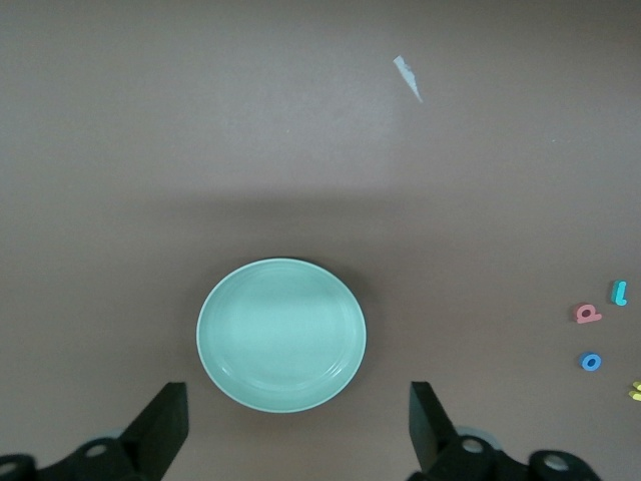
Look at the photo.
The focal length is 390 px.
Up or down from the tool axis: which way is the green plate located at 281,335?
down
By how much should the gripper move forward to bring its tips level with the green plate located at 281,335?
12.0 in
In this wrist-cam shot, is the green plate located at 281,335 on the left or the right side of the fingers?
left
